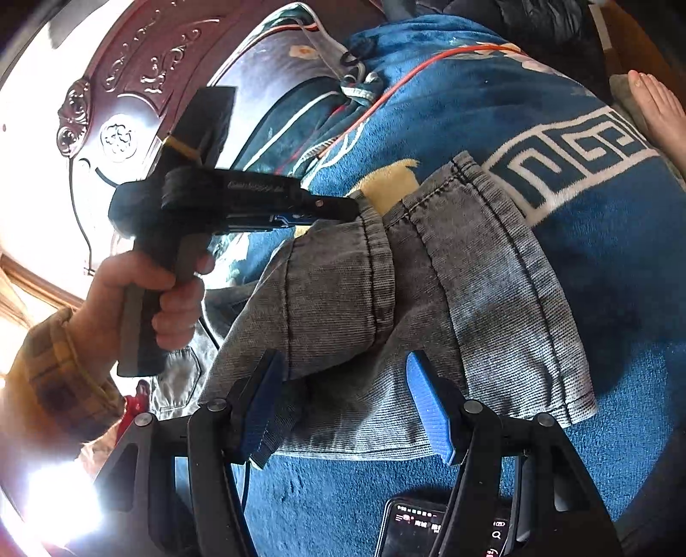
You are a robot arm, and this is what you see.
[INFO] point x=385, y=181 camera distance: 20.6cm
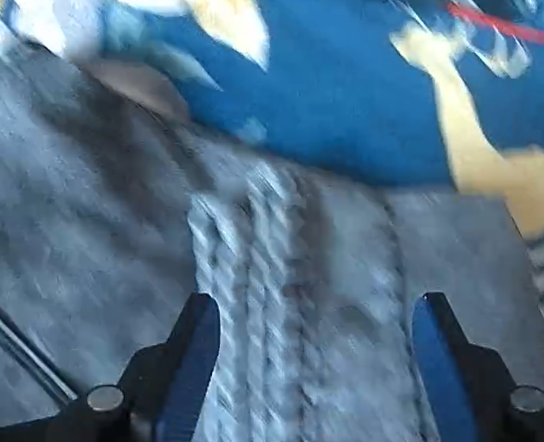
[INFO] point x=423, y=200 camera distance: 21.6cm
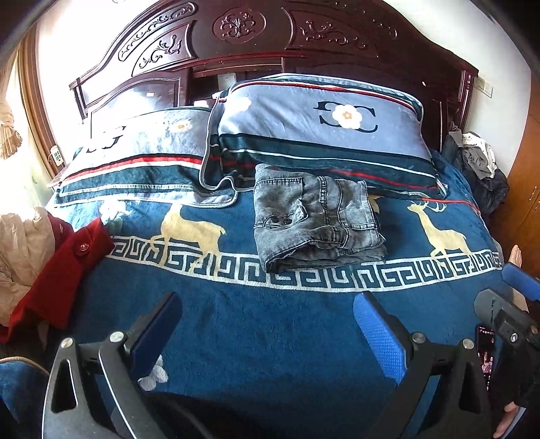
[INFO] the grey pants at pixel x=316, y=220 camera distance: 32.3cm
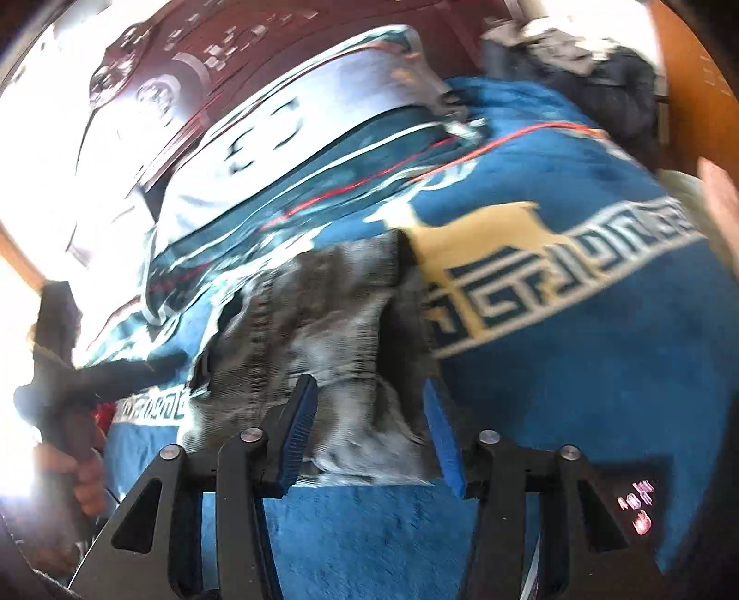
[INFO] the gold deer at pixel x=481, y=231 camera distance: 23.5cm
